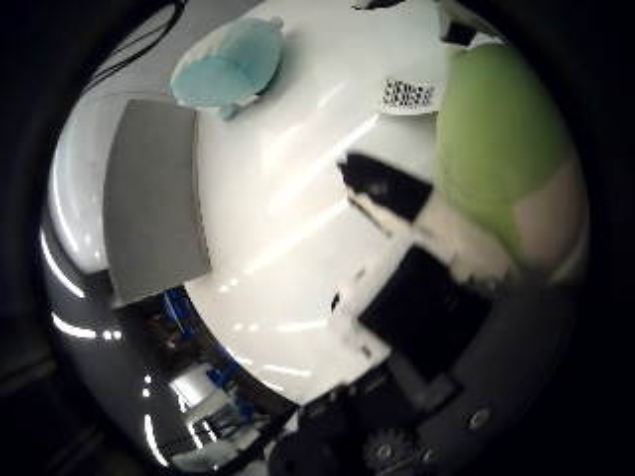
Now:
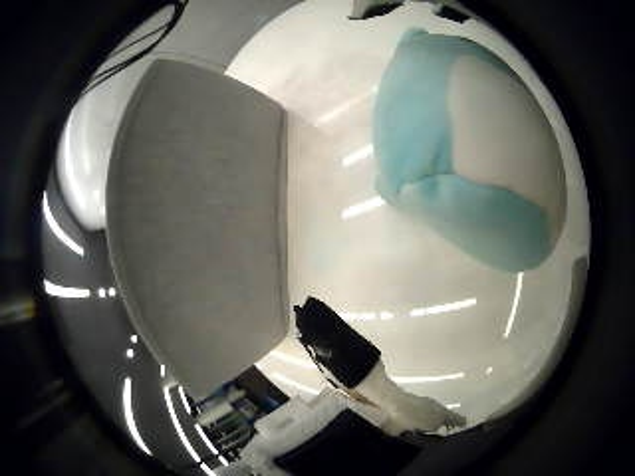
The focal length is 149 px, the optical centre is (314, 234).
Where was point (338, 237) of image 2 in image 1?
[213, 157]
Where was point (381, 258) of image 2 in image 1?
[228, 152]
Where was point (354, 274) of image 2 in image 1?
[220, 175]
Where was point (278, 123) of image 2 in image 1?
[191, 118]
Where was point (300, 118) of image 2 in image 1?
[202, 110]
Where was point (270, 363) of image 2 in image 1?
[225, 332]
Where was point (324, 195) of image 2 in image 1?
[208, 140]
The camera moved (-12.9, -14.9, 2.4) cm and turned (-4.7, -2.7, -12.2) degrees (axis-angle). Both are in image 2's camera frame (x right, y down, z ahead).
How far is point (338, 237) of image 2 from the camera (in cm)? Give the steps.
Match in image 1: (213, 157)
Lens distortion: too large to triangulate
Depth: about 14.0 cm
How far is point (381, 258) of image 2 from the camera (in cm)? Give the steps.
Match in image 1: (228, 152)
Lens distortion: too large to triangulate
Depth: about 12.0 cm
